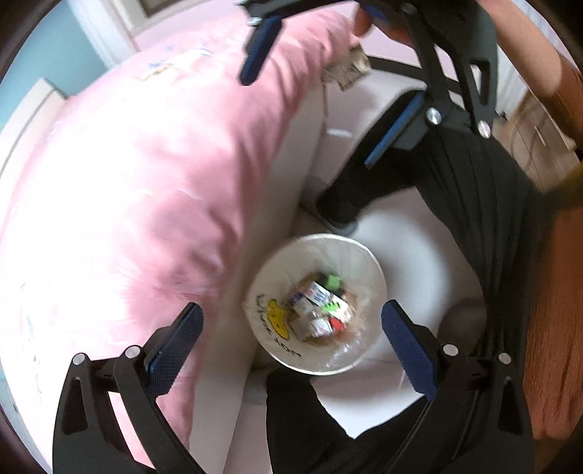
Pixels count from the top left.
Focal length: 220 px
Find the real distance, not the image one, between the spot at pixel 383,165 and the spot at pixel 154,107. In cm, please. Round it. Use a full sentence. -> The actual distance between the spot at pixel 383,165 and the spot at pixel 154,107 is close to 37 cm.
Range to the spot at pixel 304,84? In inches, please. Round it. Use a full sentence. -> Looking through the camera, the spot at pixel 304,84 is about 10 in away.
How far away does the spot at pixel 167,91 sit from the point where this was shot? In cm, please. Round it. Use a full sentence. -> In camera coordinates, the spot at pixel 167,91 has a depth of 20 cm.
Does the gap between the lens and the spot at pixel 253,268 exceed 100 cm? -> no
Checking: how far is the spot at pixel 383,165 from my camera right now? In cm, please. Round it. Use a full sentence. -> The distance from the camera to the spot at pixel 383,165 is 36 cm.
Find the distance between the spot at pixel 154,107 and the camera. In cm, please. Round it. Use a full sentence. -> From the viewpoint of this photo, the spot at pixel 154,107 is 19 cm away.
